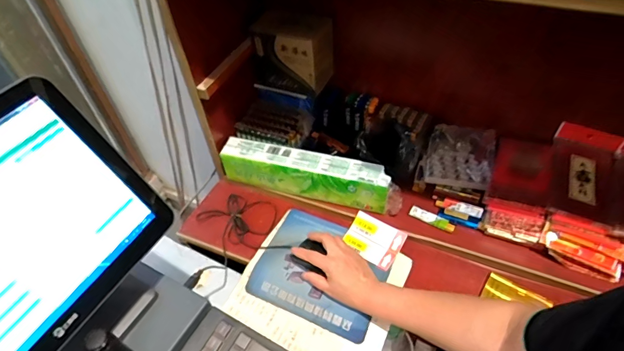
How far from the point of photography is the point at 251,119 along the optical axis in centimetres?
78.4

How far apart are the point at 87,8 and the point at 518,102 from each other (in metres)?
0.834

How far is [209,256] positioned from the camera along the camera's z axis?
0.713 metres

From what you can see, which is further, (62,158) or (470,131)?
(470,131)

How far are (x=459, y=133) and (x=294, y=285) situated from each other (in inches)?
16.21

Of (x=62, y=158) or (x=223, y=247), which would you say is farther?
(x=223, y=247)

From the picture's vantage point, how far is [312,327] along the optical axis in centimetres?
60.4

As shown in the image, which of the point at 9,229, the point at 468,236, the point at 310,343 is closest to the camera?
the point at 9,229

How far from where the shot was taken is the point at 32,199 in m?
0.353

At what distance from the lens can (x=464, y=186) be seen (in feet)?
2.342

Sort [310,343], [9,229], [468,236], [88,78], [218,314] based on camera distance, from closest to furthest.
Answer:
[9,229], [218,314], [310,343], [468,236], [88,78]

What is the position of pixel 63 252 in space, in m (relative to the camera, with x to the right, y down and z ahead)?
(-0.237, 0.074, 0.370)

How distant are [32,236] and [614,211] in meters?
0.752

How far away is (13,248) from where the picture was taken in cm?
34.3

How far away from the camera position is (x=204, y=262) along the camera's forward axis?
0.704 m

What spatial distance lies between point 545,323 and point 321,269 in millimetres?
325

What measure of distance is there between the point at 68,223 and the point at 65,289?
6.3 centimetres

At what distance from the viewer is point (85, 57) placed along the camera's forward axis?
2.729ft

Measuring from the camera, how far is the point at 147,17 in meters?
0.643

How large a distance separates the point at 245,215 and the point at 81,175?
0.376 m

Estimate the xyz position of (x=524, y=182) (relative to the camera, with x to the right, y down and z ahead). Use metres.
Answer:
(0.362, 0.011, 0.657)

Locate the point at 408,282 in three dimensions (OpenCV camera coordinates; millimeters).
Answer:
(158, 175, 630)

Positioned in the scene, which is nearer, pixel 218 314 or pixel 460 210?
pixel 218 314
